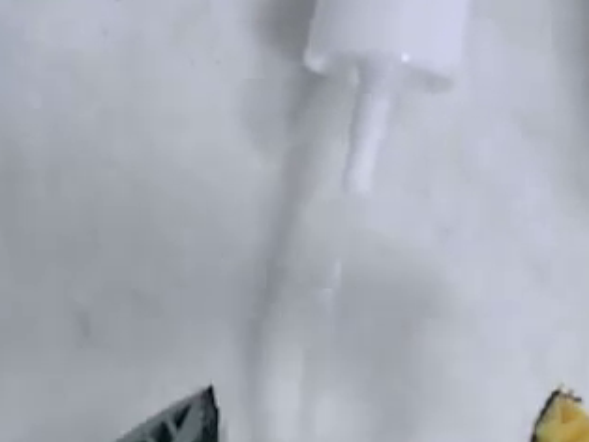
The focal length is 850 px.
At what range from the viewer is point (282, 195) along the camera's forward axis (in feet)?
0.47

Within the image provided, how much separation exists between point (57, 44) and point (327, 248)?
0.06 m

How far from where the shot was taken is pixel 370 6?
0.386 ft

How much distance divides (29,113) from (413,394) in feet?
0.26

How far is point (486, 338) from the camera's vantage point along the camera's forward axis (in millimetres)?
143

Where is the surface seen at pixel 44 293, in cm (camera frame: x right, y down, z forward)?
(-4.3, 1.2, 14.5)

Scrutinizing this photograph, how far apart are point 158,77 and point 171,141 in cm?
1.0

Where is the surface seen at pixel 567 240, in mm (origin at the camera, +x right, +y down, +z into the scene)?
(45, 3, 141)

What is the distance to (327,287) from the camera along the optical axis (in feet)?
0.47

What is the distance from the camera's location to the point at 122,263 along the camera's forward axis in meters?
0.14

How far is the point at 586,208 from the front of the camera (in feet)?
0.46

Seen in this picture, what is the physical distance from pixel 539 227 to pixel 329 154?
37mm

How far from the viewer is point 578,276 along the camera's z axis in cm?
14.1

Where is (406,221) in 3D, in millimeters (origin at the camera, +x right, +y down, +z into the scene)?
(19, 0, 142)

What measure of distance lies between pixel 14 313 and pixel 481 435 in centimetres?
8.3

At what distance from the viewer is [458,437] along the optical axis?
0.472ft

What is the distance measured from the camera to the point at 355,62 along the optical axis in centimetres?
12.2

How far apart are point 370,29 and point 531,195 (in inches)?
1.69
